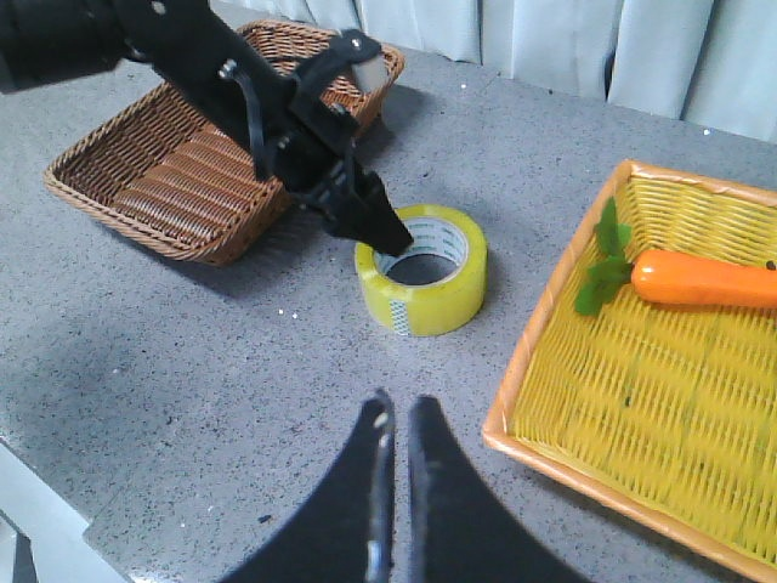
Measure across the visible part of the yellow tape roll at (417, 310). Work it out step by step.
Physical span ≈ 11.7 cm
Opposite edges: (420, 205), (420, 335)
Apparent span = 335 − 205 = 130 px
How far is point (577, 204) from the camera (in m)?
0.57
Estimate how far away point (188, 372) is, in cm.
50.3
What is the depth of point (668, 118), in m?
0.63
